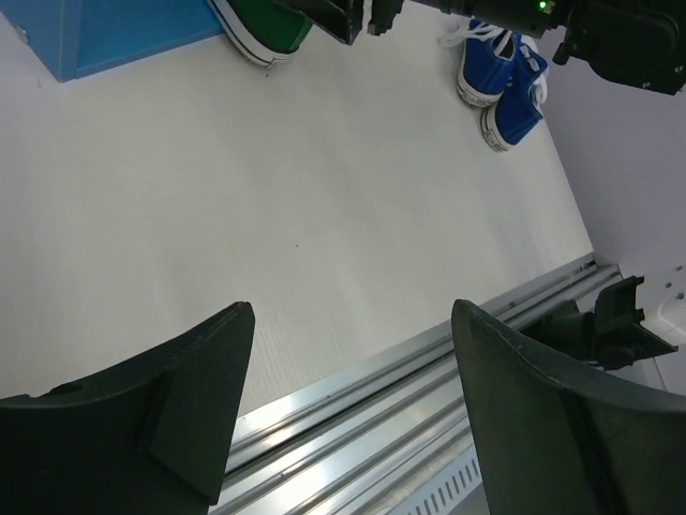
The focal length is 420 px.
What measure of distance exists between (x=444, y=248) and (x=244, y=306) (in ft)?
1.266

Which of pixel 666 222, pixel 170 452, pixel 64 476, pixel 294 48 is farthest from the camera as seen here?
pixel 666 222

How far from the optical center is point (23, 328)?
25.2 cm

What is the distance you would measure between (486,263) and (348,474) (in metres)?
0.311

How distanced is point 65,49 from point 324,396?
318 millimetres

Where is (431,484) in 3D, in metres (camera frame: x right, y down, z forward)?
(0.079, 0.215, 0.396)

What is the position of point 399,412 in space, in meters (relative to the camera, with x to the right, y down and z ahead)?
(0.048, 0.147, 0.399)

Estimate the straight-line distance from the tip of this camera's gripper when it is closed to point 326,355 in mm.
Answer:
231

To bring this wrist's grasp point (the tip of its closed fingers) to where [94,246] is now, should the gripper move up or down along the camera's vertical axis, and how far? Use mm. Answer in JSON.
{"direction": "up", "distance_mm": 27}

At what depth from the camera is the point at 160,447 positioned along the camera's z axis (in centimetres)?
8.0

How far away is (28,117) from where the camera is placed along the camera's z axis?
281mm

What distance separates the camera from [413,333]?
17.14 inches

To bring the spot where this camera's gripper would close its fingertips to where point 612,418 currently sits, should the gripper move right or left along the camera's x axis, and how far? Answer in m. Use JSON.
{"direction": "right", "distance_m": 0.035}

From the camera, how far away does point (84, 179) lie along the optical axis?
0.292m

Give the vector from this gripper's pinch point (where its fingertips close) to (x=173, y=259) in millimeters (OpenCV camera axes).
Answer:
(-133, -19, 165)

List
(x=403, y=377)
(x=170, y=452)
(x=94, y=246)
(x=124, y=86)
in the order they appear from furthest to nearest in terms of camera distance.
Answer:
(x=403, y=377), (x=124, y=86), (x=94, y=246), (x=170, y=452)

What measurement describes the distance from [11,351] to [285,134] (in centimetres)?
27.3

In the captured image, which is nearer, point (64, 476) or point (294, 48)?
point (64, 476)

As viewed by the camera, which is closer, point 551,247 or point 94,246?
point 94,246

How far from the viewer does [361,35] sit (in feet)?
1.657

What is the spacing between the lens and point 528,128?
1.925 ft

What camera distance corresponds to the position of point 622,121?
2.317 feet

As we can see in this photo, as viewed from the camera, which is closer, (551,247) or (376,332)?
(376,332)

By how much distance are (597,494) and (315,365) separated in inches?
12.15

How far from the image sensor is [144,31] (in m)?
0.337

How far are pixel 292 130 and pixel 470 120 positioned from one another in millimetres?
307

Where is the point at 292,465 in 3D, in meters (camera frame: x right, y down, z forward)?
(-0.044, 0.162, 0.326)
